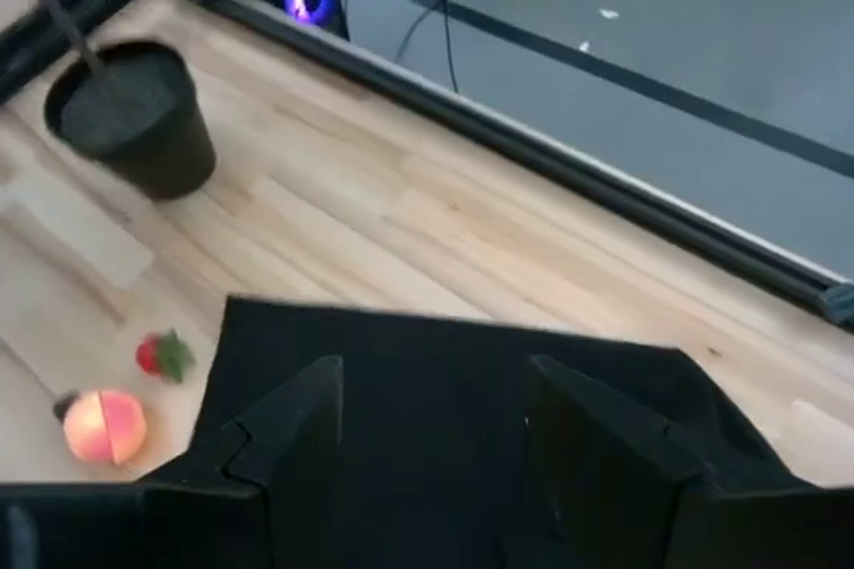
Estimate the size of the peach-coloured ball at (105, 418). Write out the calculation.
True size ≈ 4.9 cm
Opposite edges: (105, 391), (105, 462)
Apparent size = 462 - 391 = 71 px
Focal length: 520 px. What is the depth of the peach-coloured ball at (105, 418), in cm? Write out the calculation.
Distance from the camera = focal length * true size / apparent size = 520 * 4.9 / 71 = 35.9 cm
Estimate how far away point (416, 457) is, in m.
0.352
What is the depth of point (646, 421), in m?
0.075
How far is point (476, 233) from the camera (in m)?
0.427
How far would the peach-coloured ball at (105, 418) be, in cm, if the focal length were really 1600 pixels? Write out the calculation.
Distance from the camera = focal length * true size / apparent size = 1600 * 4.9 / 71 = 110.4 cm
